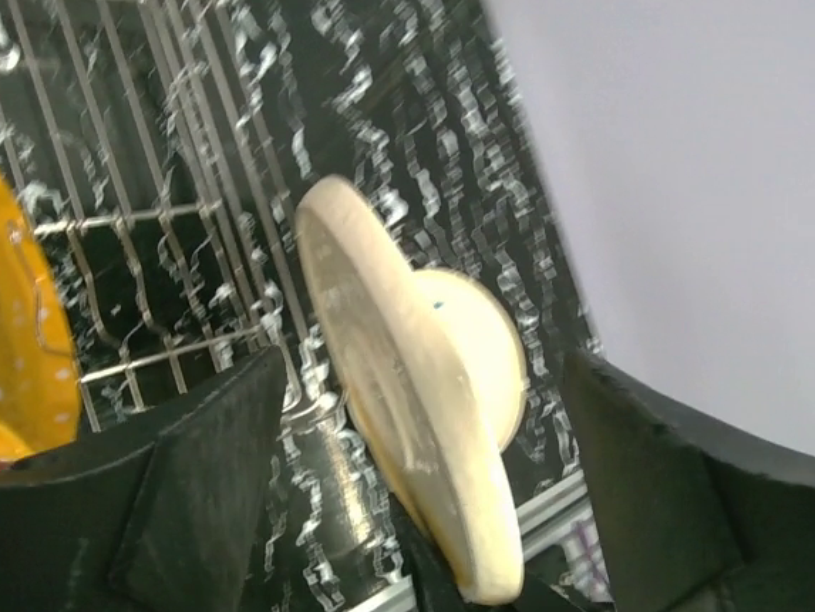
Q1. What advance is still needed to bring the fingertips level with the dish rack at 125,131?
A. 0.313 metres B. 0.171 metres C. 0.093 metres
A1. A. 0.313 metres

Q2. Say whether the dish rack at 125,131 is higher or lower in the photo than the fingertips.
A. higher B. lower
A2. A. higher

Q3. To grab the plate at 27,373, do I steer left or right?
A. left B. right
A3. A. left

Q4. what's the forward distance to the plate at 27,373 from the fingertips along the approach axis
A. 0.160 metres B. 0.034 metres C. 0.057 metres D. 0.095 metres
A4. D. 0.095 metres

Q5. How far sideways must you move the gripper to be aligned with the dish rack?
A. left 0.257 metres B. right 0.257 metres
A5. A. left 0.257 metres

